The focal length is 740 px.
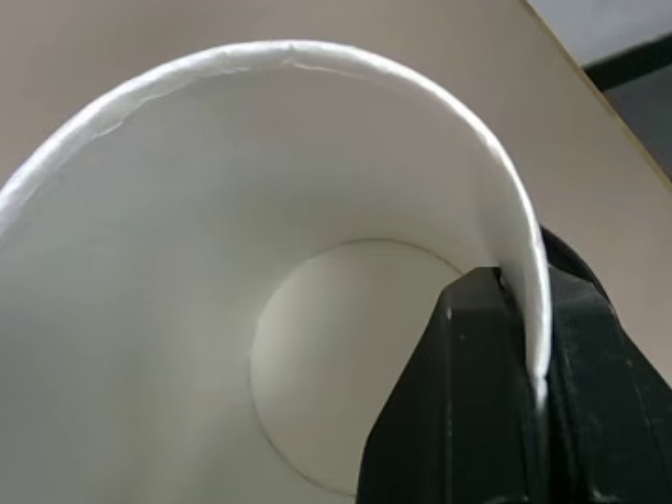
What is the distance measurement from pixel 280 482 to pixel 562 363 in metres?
0.080

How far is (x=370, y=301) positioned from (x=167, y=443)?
42 mm

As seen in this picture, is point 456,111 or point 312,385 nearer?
point 456,111

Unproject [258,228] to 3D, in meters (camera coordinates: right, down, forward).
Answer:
(-0.013, -0.004, 0.126)

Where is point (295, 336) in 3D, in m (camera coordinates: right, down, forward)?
(-0.007, 0.016, 0.140)

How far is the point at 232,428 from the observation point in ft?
0.442

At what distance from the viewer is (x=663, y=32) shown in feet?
3.199

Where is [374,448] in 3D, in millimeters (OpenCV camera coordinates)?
(3, 17, 65)

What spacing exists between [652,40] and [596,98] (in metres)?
0.778

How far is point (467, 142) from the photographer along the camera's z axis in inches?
2.97

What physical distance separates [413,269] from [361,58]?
68 millimetres

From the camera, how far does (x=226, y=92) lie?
0.267 feet

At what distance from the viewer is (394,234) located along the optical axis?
13.3 cm

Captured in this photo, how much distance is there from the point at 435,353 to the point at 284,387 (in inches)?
2.94

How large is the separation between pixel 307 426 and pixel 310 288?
0.025 m

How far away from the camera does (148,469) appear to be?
113 millimetres

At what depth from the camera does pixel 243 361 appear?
142 millimetres

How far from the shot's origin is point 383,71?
0.072 metres

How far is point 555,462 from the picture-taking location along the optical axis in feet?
0.203

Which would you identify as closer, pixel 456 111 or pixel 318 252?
pixel 456 111
